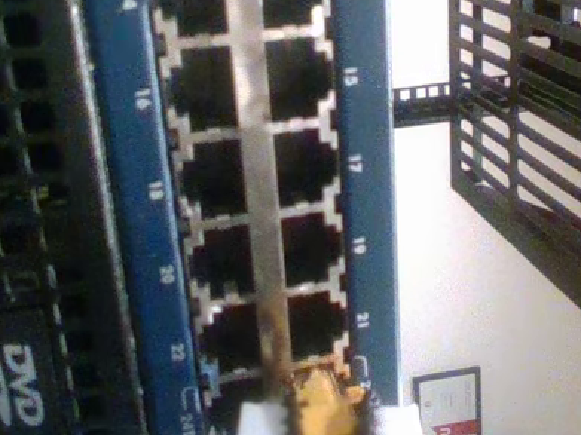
**Question:** Quick one: the blue box located at 364,97 nearer the lens than pixel 560,39? Reply YES or NO.
**Answer:** YES.

**Question:** What's the depth of the switch located at 132,216 in this frame, in cm? Number only.
**Answer:** 13.8

**Question:** How much extra depth does pixel 470,327 have over pixel 97,414, in cm? Number only.
**Answer:** 410.3

**Question:** Less than 290 centimeters from the camera: is that where pixel 550,407 is? Reply YES or NO.
**Answer:** NO.

**Question:** Report the depth value at pixel 24,171. Report lengths in cm. Number only.
**Answer:** 12.3

**Question:** Report the depth value at pixel 299,241. Report lengths in cm. Number only.
**Answer:** 14.7

**Question:** Find the depth of pixel 119,25. Report lengths in cm. Number only.
**Answer:** 12.8

